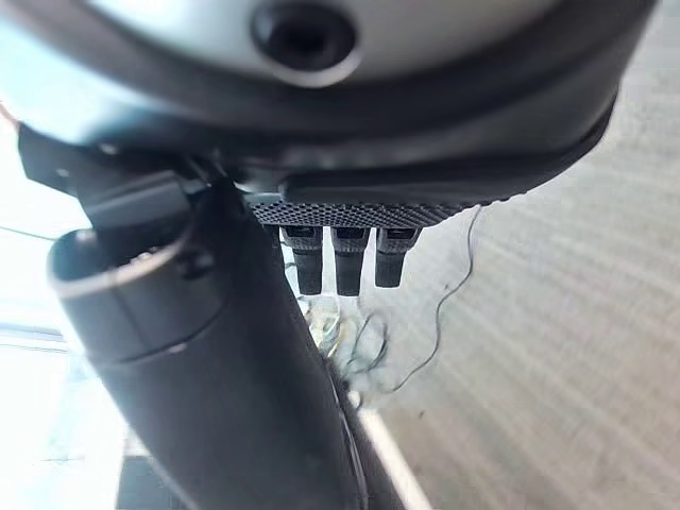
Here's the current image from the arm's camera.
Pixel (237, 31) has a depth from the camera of 40 mm.
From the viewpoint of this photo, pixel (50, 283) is 48 mm away.
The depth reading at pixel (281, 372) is 69 mm.
